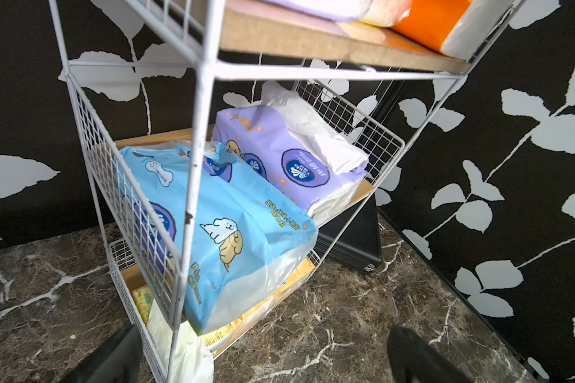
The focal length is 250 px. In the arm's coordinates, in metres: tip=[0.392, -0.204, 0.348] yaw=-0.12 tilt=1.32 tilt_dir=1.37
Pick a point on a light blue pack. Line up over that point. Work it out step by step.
Light blue pack: pixel (254, 239)
Going straight down, the gripper lands: below the image
Gap right in the image ≈ -0.002 m
Gap up in the image ≈ 0.067 m
Image right, in the arm's axes = (cos(yaw), sin(yaw)) = (cos(-0.12), sin(-0.12)) = (0.993, -0.120)
Image up, in the arm's axes = (-sin(yaw), cos(yaw)) = (0.120, 0.993)
Move = gap right × image right + gap up × image up = -0.002 × (0.993, -0.120) + 0.067 × (0.120, 0.993) = (0.006, 0.067) m
Target = tip + move = (0.392, -0.204) + (0.006, 0.067) = (0.398, -0.137) m
Distance to move = √(0.006² + 0.067²) = 0.067 m
Lined up already (within 0.02 m)? 0.067 ≥ 0.02, so no
